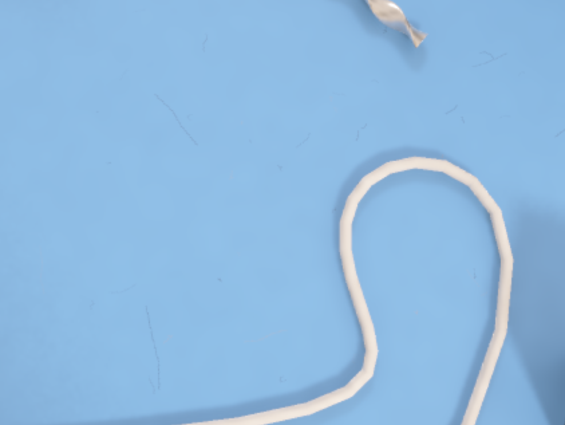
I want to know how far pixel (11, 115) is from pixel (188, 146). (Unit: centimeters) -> 5.5
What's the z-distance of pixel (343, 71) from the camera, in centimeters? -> 26.7
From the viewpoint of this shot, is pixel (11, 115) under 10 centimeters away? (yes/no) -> No
